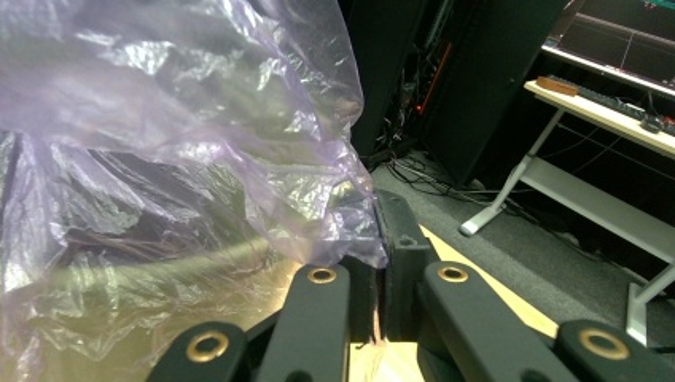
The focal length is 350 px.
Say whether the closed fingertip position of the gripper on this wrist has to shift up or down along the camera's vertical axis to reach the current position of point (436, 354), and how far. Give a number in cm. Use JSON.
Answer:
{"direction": "down", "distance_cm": 2.6}

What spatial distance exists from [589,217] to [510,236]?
14.25 inches

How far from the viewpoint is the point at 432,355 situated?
0.070 meters

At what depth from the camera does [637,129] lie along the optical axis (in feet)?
3.968

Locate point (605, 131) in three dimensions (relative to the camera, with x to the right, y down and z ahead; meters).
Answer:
(1.281, -0.285, 1.635)

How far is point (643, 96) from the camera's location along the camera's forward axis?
139.5 centimetres

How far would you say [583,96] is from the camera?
1.382 meters

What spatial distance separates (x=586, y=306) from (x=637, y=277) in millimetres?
499

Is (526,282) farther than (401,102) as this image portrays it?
No

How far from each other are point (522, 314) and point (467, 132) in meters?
1.477

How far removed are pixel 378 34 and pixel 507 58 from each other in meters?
0.584

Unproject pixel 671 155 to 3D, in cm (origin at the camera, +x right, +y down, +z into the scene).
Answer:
(109.4, -11.8, 112.7)

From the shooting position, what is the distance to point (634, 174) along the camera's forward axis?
1.611m

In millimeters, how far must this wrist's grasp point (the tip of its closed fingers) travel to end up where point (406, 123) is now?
2029

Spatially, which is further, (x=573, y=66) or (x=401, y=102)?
(x=401, y=102)

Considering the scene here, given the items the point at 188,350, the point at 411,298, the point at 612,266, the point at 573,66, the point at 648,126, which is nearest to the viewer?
the point at 188,350

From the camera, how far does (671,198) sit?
1.549 meters

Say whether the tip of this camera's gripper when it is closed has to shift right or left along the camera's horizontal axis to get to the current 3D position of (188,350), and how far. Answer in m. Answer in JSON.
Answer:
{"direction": "left", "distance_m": 0.032}

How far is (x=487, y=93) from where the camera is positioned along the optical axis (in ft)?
5.330

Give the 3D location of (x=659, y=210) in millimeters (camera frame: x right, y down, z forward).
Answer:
(1491, 91, 1587)

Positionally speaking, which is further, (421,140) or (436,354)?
(421,140)

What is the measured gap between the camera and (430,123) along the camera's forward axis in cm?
207.8

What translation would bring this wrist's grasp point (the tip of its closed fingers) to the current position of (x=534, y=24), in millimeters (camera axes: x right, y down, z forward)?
(799, -689, 1294)

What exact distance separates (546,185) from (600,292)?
548 millimetres

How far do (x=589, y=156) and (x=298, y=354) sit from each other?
2087 mm

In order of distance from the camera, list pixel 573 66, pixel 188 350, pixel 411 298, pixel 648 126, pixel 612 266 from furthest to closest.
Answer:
pixel 612 266, pixel 573 66, pixel 648 126, pixel 411 298, pixel 188 350

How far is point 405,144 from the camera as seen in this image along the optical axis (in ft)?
6.893
